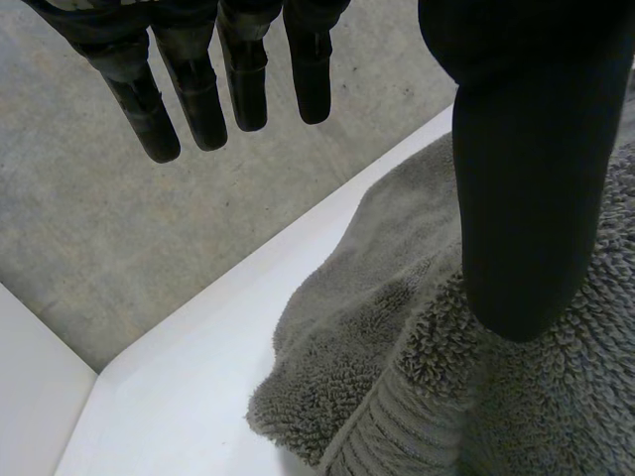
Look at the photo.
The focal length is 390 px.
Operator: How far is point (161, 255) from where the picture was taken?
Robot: Depth: 68.1 cm.
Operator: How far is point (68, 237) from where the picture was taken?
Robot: Depth: 63.1 cm.
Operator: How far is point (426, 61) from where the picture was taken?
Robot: Depth: 78.2 cm.
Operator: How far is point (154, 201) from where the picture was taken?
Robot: Depth: 66.3 cm.
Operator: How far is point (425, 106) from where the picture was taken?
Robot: Depth: 79.6 cm.
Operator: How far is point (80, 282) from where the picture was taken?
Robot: Depth: 64.8 cm.
